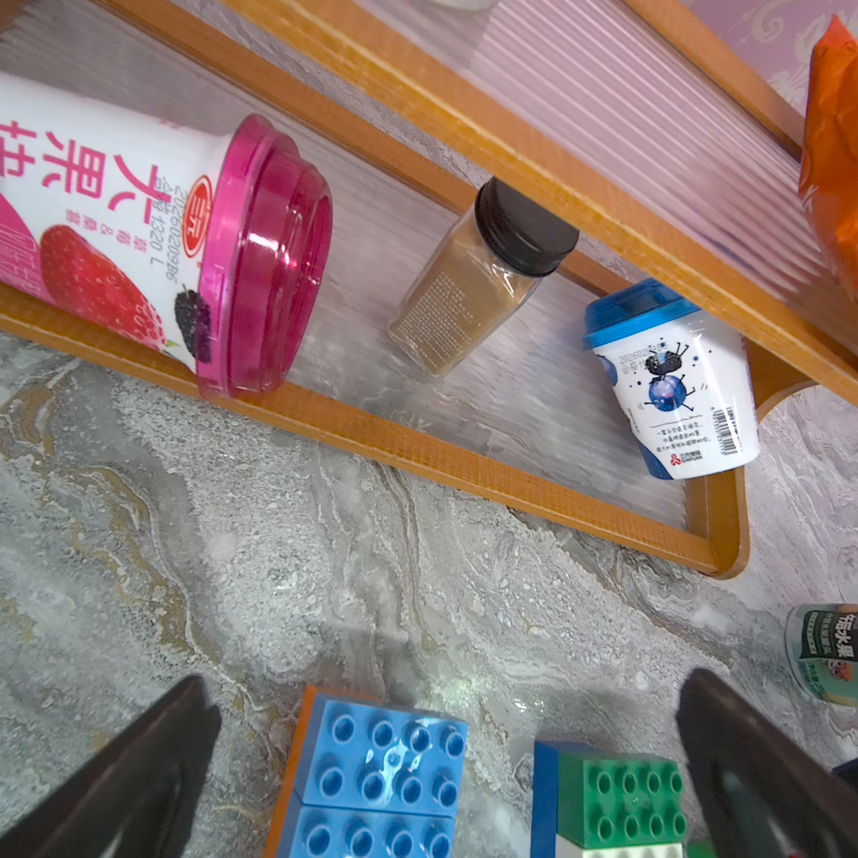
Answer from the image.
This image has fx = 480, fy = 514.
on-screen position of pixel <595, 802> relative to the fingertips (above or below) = below
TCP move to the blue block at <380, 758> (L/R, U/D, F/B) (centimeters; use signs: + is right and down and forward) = [-3, 10, 5]
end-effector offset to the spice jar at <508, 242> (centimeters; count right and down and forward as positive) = [2, -6, 13]
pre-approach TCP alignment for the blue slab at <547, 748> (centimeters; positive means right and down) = [5, 17]
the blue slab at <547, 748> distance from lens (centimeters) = 25
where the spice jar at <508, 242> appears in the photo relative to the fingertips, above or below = above
